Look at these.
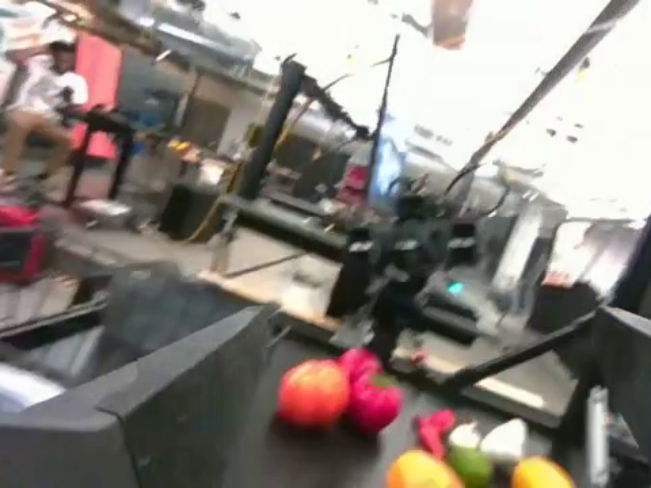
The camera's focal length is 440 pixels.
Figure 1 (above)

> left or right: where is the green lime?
Right.
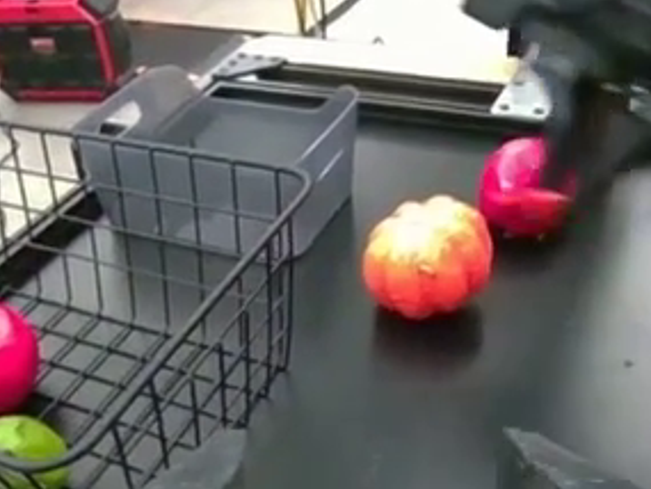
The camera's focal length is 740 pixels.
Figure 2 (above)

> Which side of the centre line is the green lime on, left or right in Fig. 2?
Left.
